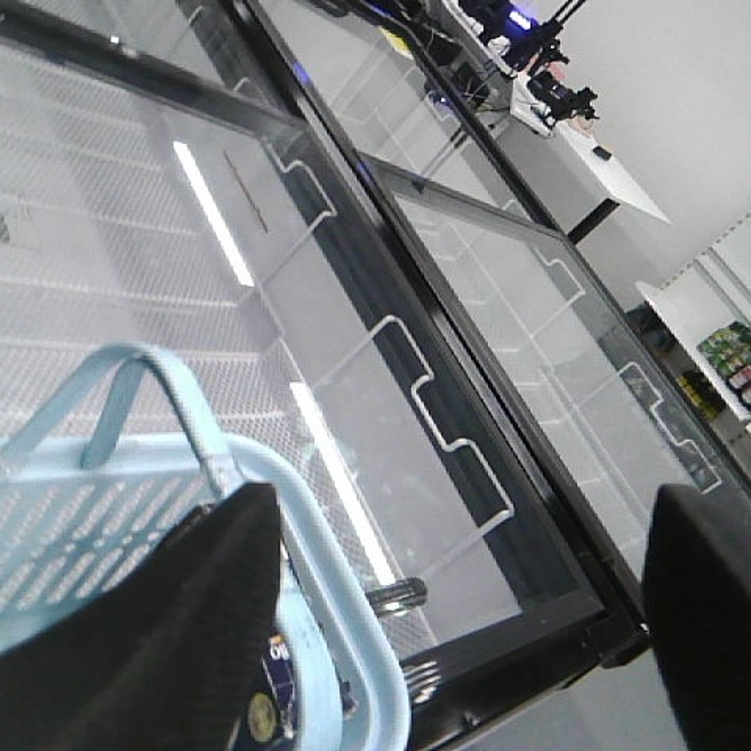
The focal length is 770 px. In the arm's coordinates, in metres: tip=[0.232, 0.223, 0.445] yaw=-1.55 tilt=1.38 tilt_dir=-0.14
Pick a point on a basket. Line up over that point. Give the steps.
Basket: pixel (132, 463)
Where the gripper would land: below the image
Gap right in the image: about -0.004 m
Gap up in the image: about 0.195 m
Image right, in the arm's axes = (cos(yaw), sin(yaw)) = (cos(-1.55), sin(-1.55)) = (0.021, -1.000)
Image up, in the arm's axes = (-sin(yaw), cos(yaw)) = (1.000, 0.021)
Move = gap right * image right + gap up * image up = -0.004 * (0.021, -1.000) + 0.195 * (1.000, 0.021) = (0.195, 0.008) m
New position = tip + move = (0.232, 0.223) + (0.195, 0.008) = (0.427, 0.231) m
Distance to move = sqrt(0.195^2 + 0.008^2) = 0.195 m
Lined up before the move (within 0.02 m)? 0.195 >= 0.02, so no
